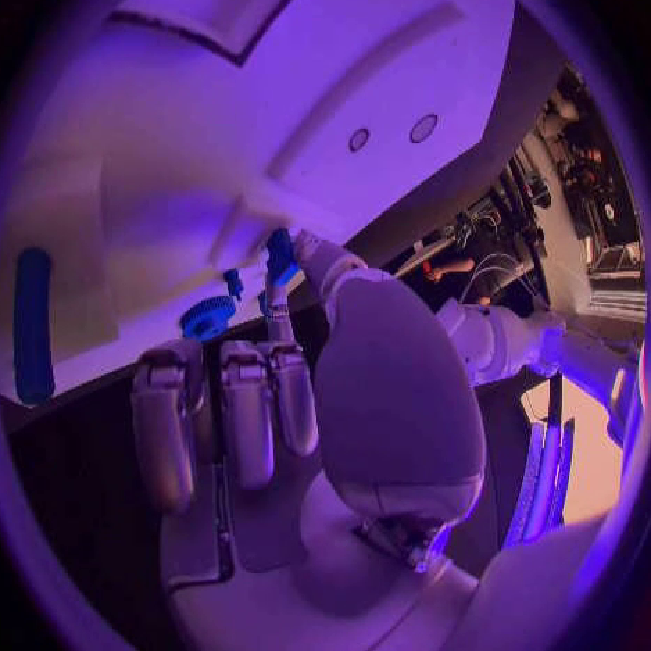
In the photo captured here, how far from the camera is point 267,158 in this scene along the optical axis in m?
0.073

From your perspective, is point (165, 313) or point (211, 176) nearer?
point (211, 176)

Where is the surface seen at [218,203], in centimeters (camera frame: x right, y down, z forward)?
(-5.5, -5.1, 7.9)

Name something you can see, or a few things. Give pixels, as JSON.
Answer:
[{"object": "long blue peg", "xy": [34, 325]}, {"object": "board", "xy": [200, 115]}]

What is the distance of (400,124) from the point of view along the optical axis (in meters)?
0.077

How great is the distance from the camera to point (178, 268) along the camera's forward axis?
9.7 centimetres

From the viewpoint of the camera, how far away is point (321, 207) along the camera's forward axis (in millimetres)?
124

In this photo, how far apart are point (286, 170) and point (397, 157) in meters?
0.083

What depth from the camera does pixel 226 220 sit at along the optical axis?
91 millimetres

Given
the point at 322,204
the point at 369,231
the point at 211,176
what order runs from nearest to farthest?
the point at 211,176 < the point at 322,204 < the point at 369,231

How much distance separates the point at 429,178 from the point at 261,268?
201mm

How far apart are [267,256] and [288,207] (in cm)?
4.5

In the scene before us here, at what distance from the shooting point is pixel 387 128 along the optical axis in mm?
77

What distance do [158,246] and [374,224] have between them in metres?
0.226

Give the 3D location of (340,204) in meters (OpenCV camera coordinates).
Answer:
(0.012, -0.075, 0.134)

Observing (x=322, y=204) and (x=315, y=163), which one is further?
(x=322, y=204)

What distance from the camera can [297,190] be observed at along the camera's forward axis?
9.5 cm

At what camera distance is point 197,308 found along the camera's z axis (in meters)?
0.152
